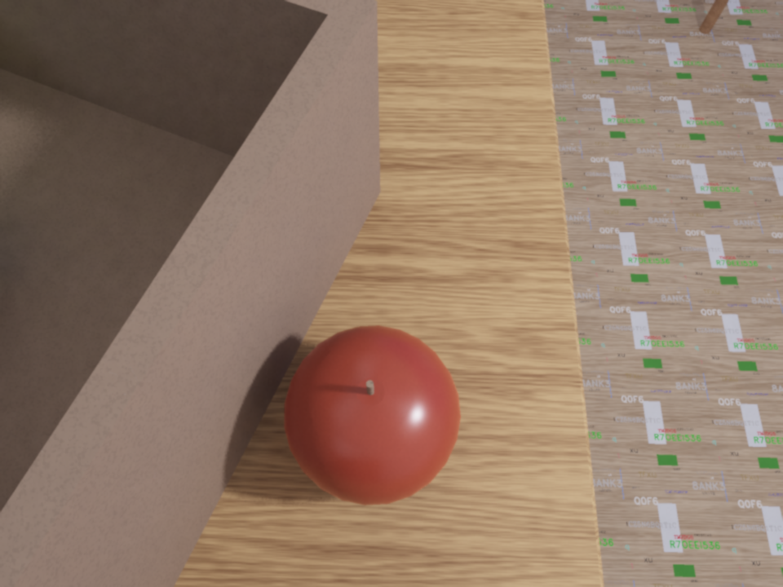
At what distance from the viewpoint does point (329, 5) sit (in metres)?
0.214

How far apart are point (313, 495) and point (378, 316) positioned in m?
0.087

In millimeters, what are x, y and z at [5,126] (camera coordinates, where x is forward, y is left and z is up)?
(337, 212, 92)

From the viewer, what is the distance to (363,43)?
218 millimetres

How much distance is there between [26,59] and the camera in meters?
0.332

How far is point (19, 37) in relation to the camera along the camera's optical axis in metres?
0.315

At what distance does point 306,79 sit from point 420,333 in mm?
135

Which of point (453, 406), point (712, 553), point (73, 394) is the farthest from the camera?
point (712, 553)

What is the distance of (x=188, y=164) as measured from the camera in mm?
328

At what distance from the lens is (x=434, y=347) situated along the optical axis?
0.950 feet

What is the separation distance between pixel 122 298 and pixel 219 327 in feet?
0.418

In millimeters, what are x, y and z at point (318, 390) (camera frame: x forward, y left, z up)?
(219, 26, -35)

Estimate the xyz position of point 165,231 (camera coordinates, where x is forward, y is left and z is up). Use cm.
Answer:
(31.1, 11.5, 3.2)

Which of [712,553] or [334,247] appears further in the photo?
[712,553]

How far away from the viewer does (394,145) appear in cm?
33.7

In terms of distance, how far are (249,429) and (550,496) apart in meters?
0.132

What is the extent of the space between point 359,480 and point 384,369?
0.130ft

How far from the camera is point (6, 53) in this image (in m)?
0.335

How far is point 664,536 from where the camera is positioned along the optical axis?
1.062m

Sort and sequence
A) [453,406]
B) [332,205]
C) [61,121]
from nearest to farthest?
[453,406] < [332,205] < [61,121]

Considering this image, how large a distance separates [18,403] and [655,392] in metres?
1.123

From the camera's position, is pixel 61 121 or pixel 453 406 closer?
pixel 453 406
